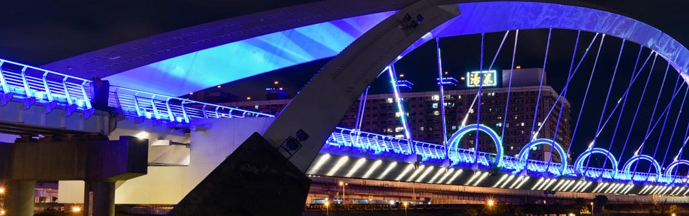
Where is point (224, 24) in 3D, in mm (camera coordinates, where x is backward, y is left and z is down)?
(-32066, 4436, -3052)

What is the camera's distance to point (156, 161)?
2893cm

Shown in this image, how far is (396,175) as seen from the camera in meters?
39.1

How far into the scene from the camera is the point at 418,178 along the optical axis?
40743mm

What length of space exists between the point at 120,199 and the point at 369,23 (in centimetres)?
1078

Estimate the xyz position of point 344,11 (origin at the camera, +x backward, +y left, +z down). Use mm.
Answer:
(-30477, 3, -3365)

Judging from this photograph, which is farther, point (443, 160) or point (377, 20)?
point (443, 160)

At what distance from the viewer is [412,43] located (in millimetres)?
29276

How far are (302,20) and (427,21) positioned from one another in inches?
172

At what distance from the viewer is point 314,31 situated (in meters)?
30.6

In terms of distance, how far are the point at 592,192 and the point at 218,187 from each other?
180ft

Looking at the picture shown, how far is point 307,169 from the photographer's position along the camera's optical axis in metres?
23.7

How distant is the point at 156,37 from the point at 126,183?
5.58 m

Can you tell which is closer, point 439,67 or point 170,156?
point 170,156

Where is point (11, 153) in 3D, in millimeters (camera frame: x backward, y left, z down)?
(-26972, 10427, 1424)

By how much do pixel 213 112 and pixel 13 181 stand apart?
276 inches

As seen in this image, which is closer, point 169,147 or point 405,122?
point 169,147

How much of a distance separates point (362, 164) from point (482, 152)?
13.8m

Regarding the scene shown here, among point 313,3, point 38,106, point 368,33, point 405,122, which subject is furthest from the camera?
point 405,122

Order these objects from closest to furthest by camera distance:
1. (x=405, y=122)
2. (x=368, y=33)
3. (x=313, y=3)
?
(x=368, y=33) < (x=313, y=3) < (x=405, y=122)

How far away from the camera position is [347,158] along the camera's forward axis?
111 feet

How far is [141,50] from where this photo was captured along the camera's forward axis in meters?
30.3

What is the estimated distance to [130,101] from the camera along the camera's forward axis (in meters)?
26.8
